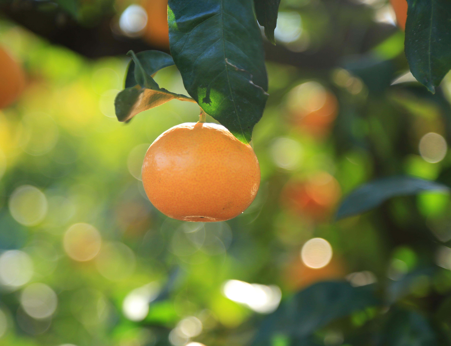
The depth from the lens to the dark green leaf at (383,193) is 40 centimetres.
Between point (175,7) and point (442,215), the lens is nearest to point (175,7).
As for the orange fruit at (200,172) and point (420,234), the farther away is point (420,234).
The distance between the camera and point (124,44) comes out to 52 centimetres.
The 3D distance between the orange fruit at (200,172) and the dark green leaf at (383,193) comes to 18 centimetres.
